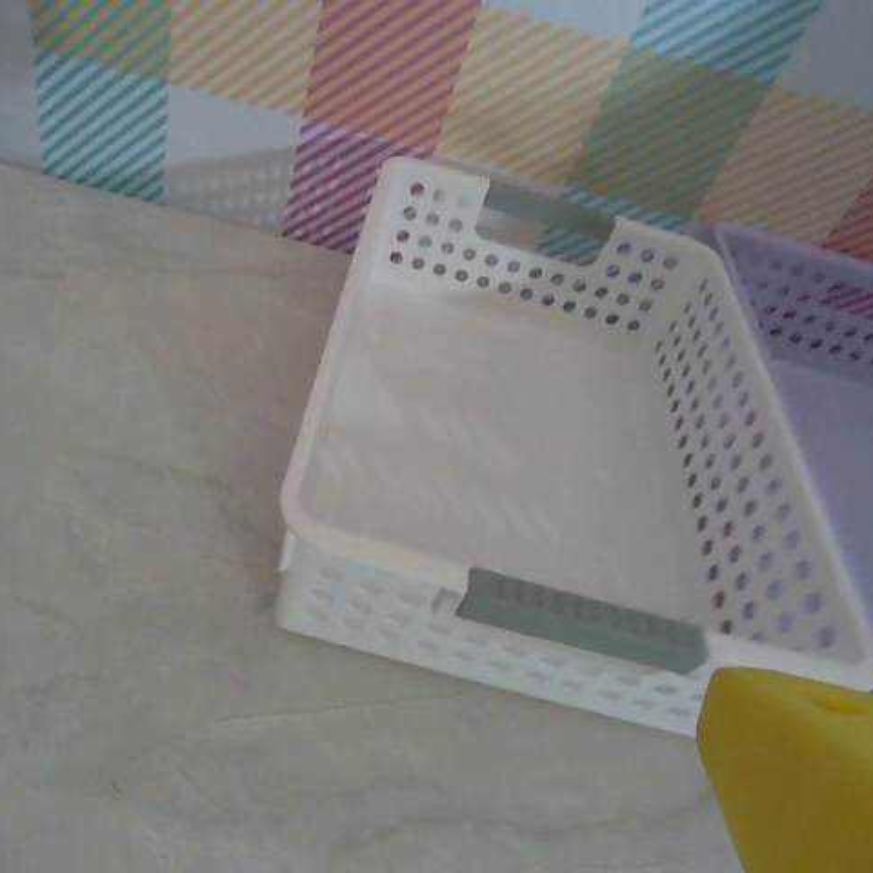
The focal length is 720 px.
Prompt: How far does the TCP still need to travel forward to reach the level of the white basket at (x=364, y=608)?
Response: About 0.14 m.

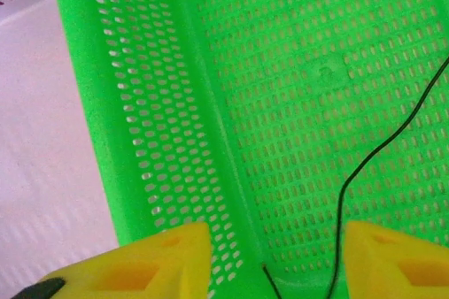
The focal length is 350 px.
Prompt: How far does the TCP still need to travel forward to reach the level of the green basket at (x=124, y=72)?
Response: About 0.14 m.

